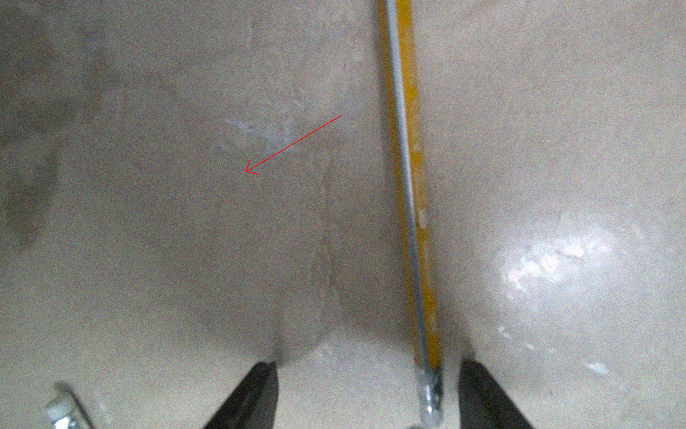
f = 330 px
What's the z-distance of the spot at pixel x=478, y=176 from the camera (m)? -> 0.072
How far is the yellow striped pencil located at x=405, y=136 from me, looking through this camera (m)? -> 0.072
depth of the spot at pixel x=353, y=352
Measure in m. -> 0.089
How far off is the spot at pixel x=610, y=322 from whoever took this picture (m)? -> 0.077
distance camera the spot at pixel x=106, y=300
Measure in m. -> 0.101
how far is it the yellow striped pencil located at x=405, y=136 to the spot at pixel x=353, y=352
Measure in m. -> 0.054
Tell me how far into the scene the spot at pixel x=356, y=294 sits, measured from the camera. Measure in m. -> 0.084
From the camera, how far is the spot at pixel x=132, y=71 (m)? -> 0.079
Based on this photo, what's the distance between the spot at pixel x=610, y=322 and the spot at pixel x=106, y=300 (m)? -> 0.135
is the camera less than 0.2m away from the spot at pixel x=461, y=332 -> yes
